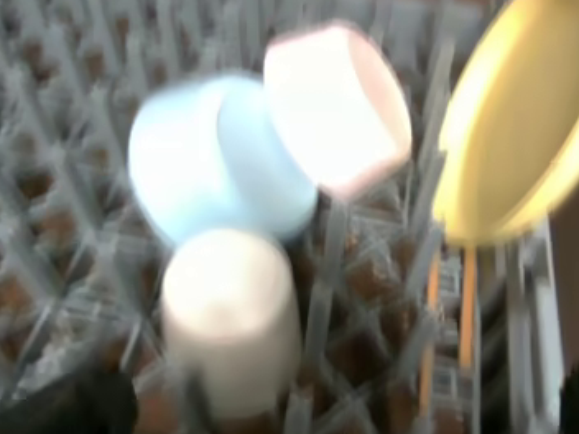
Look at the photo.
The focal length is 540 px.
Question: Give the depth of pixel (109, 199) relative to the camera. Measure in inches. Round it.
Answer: Approximately 15 inches.

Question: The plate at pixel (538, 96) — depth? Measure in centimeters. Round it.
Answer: Approximately 32 centimeters.

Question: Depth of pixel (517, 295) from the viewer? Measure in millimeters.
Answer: Approximately 278 millimeters.

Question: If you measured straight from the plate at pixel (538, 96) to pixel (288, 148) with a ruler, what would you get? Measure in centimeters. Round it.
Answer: Approximately 16 centimeters.

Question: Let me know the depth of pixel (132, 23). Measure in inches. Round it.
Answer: Approximately 20 inches.

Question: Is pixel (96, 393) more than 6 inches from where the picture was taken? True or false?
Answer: False.

